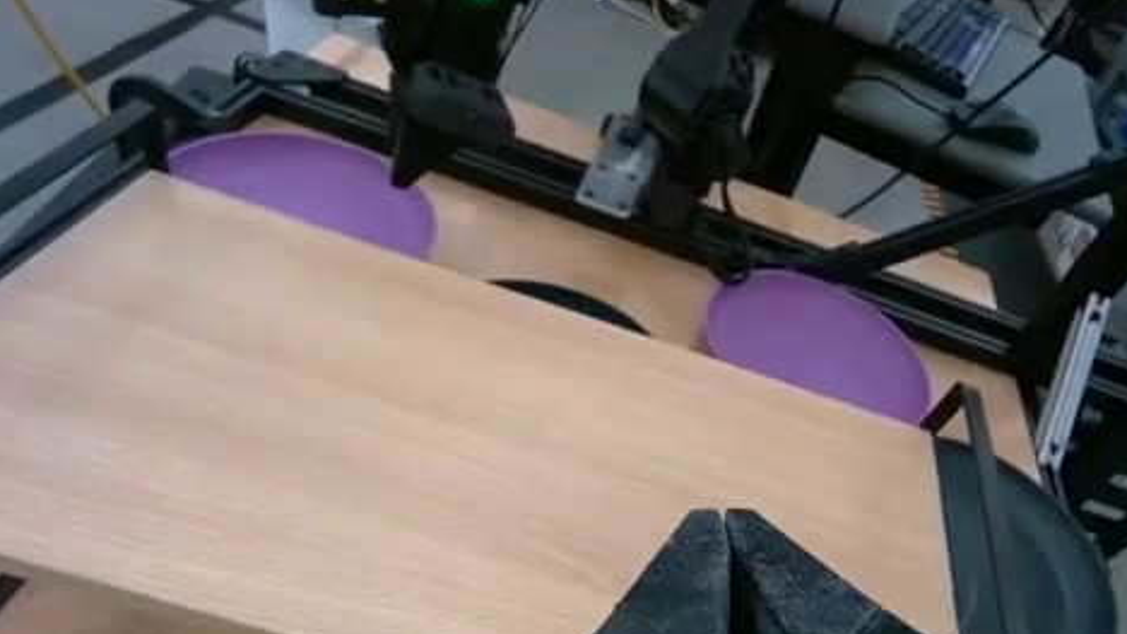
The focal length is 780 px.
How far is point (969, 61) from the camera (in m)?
1.103
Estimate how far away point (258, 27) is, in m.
2.446
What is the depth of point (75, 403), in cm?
27.2
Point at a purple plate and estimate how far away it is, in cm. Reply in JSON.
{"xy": [309, 177], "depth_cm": 61.1}
